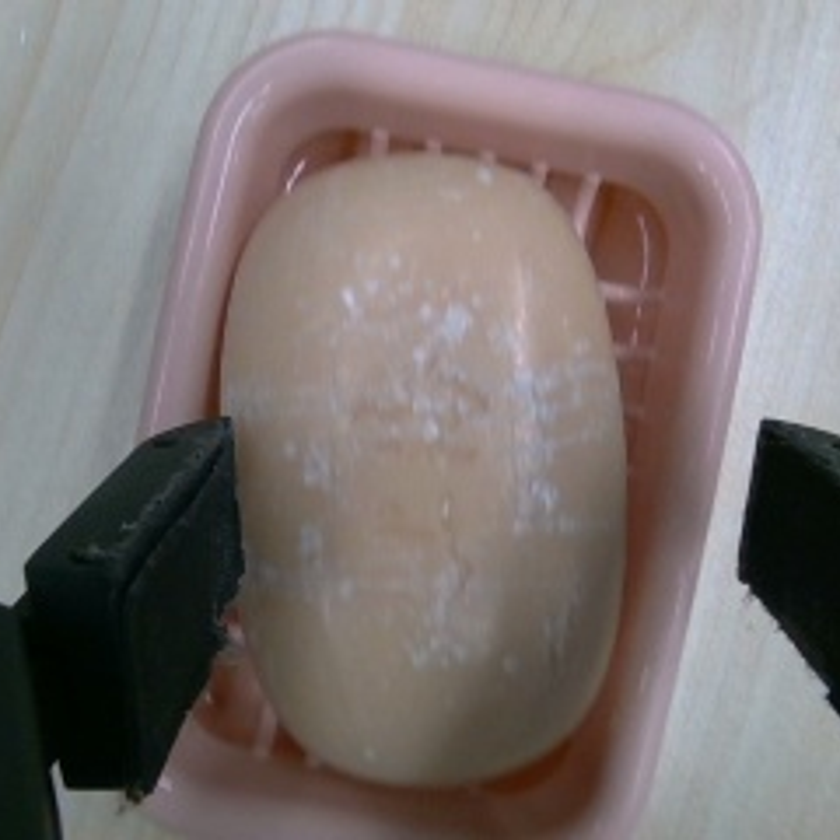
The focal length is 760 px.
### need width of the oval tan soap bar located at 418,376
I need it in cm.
~5.2 centimetres

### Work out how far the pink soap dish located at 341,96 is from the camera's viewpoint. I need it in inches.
~4.7 inches

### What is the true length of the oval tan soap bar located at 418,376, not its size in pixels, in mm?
~89 millimetres

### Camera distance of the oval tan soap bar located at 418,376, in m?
~0.101 metres

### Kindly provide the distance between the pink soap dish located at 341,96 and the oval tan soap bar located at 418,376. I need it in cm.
~5.1 centimetres

